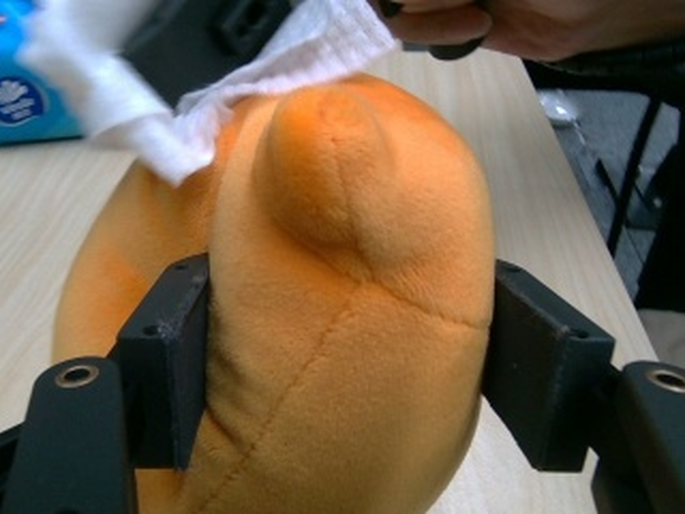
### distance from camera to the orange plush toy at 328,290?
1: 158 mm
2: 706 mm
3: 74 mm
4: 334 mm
3

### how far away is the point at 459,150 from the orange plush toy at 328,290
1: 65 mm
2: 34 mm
2

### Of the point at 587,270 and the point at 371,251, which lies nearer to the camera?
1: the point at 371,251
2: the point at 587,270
1

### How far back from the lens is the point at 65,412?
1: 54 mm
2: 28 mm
1

